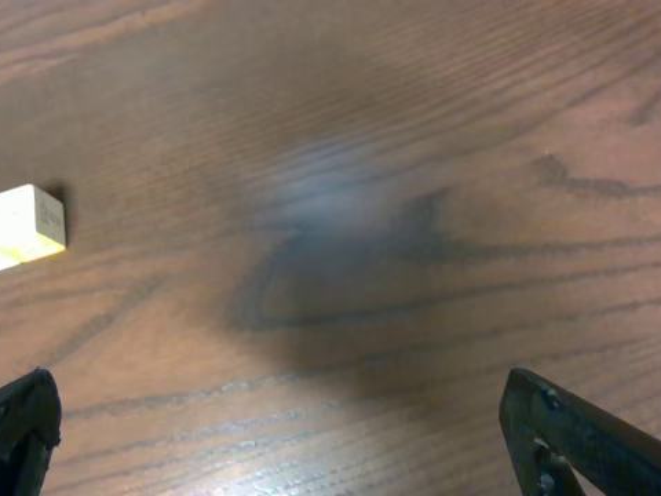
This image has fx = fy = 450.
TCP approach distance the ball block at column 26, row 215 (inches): 5.9
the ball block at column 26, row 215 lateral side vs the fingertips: left
